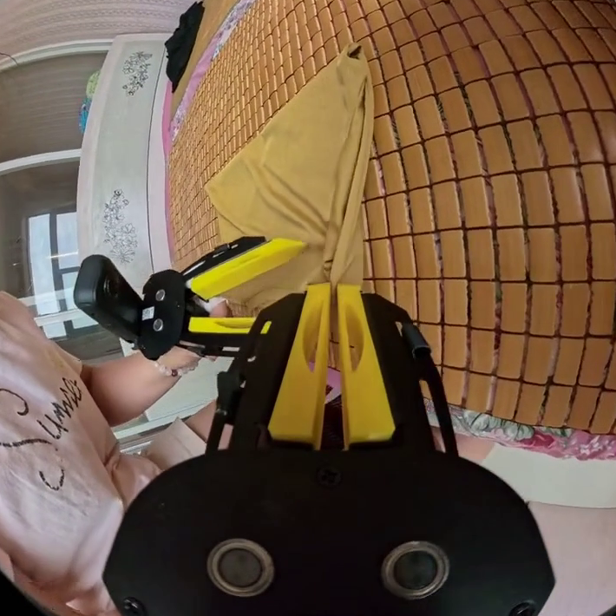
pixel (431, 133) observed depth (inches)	6
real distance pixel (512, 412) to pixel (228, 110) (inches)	29
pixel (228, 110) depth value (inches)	18
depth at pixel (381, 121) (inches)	8
